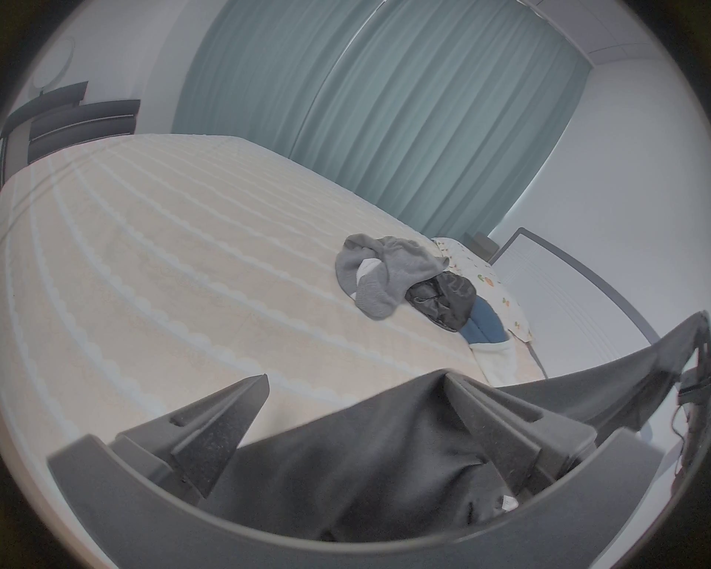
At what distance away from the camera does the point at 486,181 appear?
3.878ft

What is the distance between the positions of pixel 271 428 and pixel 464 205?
169.9cm

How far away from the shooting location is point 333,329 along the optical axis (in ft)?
0.865

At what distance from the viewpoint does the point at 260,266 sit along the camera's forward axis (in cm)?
27.8

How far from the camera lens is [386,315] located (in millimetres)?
327

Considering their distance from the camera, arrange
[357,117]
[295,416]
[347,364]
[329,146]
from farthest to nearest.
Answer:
1. [329,146]
2. [357,117]
3. [347,364]
4. [295,416]

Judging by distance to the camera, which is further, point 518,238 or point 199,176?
point 518,238

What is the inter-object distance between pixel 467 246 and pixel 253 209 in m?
1.570

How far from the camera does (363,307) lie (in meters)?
0.317

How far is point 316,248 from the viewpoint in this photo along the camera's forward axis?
39.7cm

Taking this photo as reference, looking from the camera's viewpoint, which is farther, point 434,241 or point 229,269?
point 434,241

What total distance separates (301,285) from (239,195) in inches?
12.61

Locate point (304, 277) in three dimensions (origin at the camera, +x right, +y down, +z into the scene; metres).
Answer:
(-0.083, -0.011, 0.312)

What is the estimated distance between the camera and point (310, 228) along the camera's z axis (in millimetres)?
454

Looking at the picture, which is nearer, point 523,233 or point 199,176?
point 199,176

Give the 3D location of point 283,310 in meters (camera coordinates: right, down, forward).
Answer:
(-0.093, 0.035, 0.244)

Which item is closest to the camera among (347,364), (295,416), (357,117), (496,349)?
(295,416)

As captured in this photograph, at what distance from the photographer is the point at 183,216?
0.851ft

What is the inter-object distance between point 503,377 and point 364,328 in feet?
1.162

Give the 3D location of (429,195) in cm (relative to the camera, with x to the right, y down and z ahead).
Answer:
(56.4, -67.0, 131.1)

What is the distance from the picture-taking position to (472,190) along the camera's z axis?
124.9 centimetres

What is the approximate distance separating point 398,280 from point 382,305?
51 millimetres

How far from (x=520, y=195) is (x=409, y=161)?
95.5 centimetres
